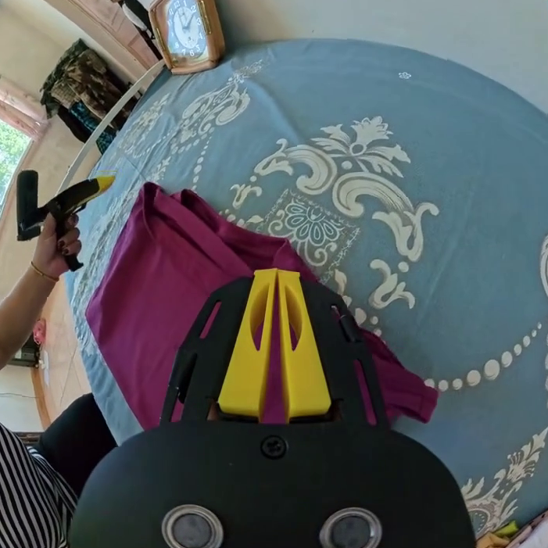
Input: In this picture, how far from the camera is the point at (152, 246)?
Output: The depth is 15.4 in.
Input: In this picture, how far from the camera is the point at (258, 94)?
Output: The depth is 15.9 in.
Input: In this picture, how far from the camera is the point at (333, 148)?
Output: The depth is 11.5 in.
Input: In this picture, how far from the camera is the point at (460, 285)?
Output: The depth is 7.4 in.
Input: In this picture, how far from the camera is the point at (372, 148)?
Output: The depth is 10.5 in.
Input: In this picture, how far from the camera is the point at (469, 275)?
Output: The depth is 7.3 in.
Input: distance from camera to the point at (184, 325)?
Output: Roughly 12.3 in.
